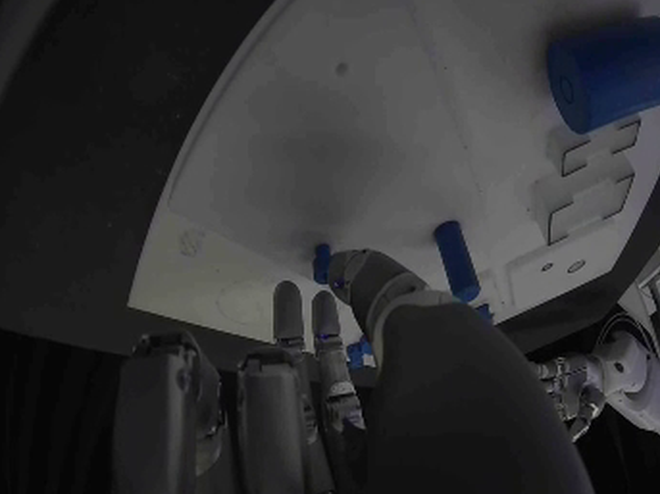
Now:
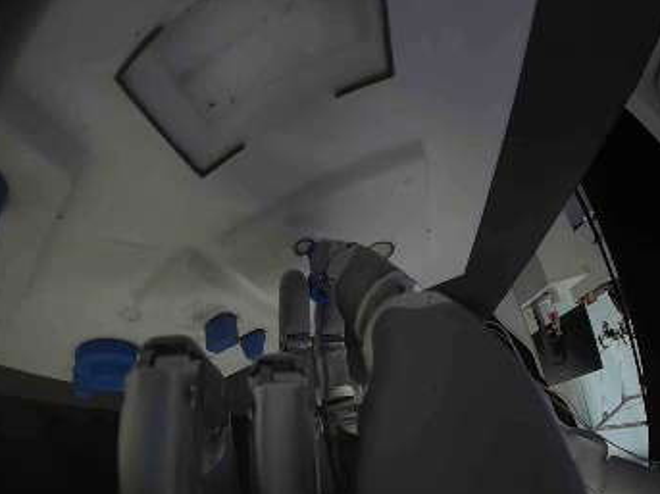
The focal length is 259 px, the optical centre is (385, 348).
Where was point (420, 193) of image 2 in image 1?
[603, 235]
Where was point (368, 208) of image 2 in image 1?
[580, 246]
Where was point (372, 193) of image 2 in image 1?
[585, 239]
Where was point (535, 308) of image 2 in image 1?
[652, 287]
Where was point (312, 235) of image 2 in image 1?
[552, 260]
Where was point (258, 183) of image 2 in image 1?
[542, 238]
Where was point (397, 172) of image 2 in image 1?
[598, 229]
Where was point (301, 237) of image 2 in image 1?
[546, 261]
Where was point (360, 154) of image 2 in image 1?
[587, 225]
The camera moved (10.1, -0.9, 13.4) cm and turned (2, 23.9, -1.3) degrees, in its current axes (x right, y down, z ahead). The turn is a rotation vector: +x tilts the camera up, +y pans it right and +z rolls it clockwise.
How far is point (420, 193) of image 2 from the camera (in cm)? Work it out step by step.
Same point in image 1: (603, 235)
Lens distortion: too large to triangulate
Depth by eye ≈ 13.2 cm
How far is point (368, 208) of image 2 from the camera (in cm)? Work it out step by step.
Same point in image 1: (580, 246)
Lens distortion: too large to triangulate
Depth by eye ≈ 12.8 cm
